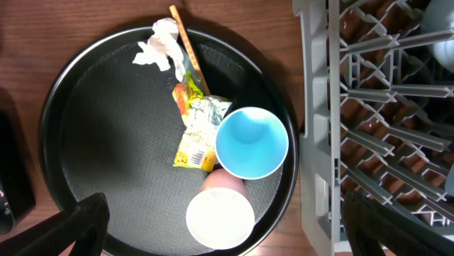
<question>If I slice the image with a vertical cut through the gripper, which piece, left or right, would contain the tissue?
Options: left | right</question>
<answer>left</answer>
<question>Suppose the tissue is slid to the left in the camera's view while the gripper stays still. Relative to the gripper, is the tissue moving away from it or toward it?
Options: away from it | toward it</question>
<answer>away from it</answer>
